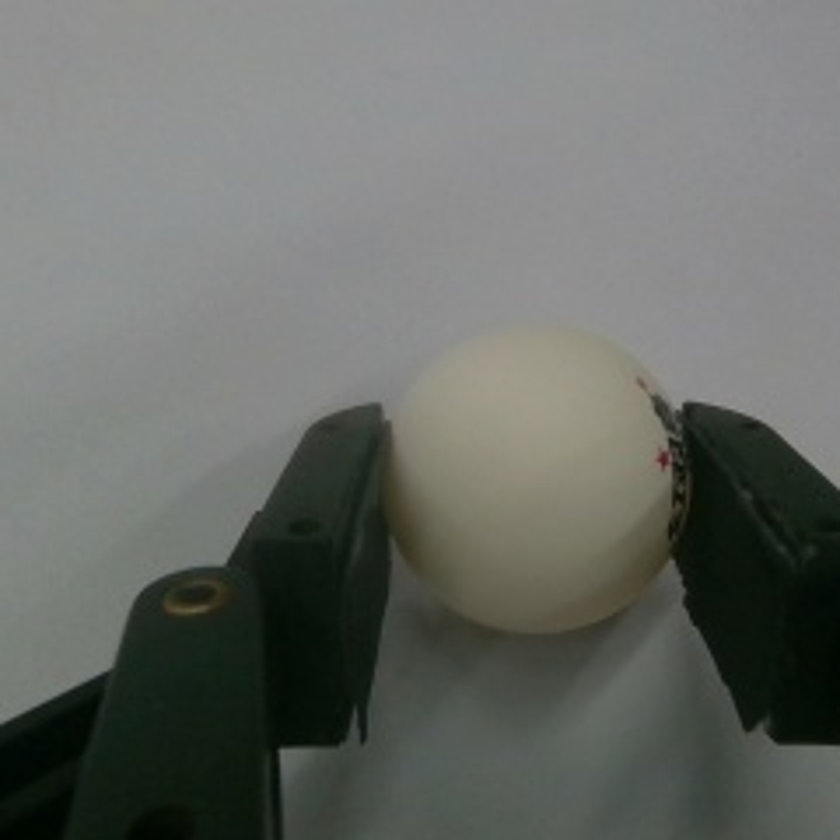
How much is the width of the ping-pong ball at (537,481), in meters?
roughly 0.032 m
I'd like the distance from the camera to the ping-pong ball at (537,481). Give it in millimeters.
About 71 mm from the camera.
